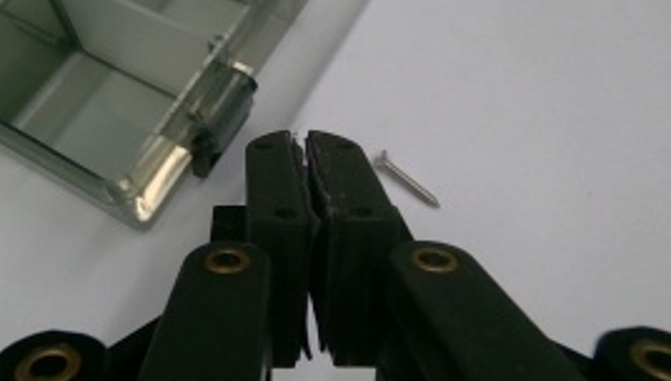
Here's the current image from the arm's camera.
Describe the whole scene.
A dark gripper with its fingers nearly closed reaches in from the bottom of the view. A small metal screw lies on the pale surface to the right of the fingertips. At the upper left is part of a transparent box with compartments.

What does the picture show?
A black two-fingered gripper is held over a white surface with a small metal screw and a clear plastic box on it.

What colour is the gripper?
The gripper is black.

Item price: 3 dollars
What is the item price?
The item price is 3 dollars.

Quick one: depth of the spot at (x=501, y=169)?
about 18.6 cm

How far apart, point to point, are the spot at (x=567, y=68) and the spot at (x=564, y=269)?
about 7.6 cm

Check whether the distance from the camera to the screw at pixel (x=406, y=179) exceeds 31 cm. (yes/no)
no

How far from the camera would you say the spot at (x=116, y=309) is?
about 15.2 cm

